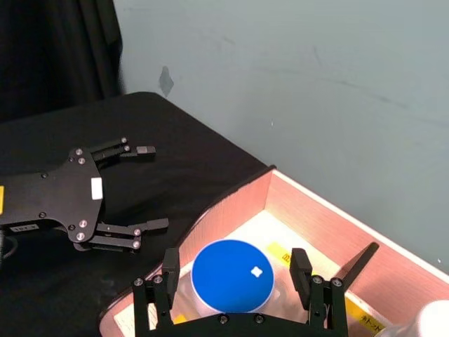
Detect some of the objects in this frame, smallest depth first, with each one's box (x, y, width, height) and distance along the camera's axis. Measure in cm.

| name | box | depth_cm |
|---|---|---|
| wooden box | [100, 170, 349, 167] | 21.1 |
| black curtain | [0, 0, 121, 122] | 75.8 |

